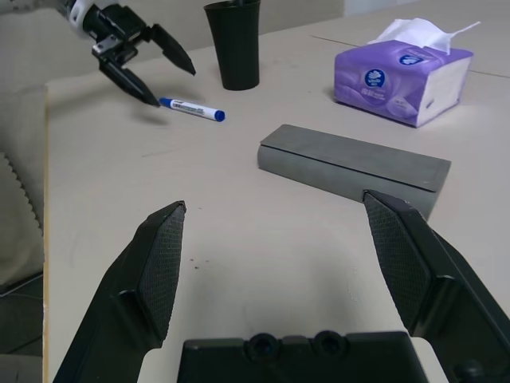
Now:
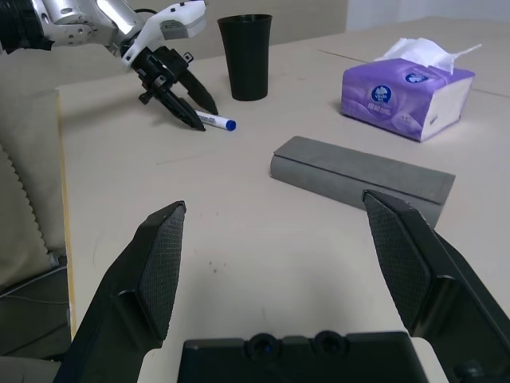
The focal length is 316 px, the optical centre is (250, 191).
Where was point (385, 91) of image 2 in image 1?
[378, 75]
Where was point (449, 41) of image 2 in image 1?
[447, 21]
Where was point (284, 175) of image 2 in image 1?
[272, 165]
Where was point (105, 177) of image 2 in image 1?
[88, 173]
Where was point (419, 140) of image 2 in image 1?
[415, 126]
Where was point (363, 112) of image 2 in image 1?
[357, 98]
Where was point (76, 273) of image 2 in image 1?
[53, 274]
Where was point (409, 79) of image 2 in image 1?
[404, 61]
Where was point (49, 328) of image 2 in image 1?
hidden
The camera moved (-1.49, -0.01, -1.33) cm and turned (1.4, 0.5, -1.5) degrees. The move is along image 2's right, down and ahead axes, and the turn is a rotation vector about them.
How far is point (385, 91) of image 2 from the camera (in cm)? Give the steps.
In image 1: (378, 75)
Lens distortion: small
With the camera's turn undone = (378, 75) rotated by (-1.4, -0.5, 1.5) degrees = (377, 87)
Shift in x = 377 − 385 = -8 px, too small to triangulate
Depth by eye ≈ 36.8 cm
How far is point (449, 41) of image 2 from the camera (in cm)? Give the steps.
In image 1: (447, 21)
Lens distortion: small
With the camera's turn undone = (447, 21) rotated by (-1.4, -0.5, 1.5) degrees = (445, 37)
Shift in x = 445 − 449 = -4 px, too small to triangulate
Depth by eye ≈ 75.3 cm
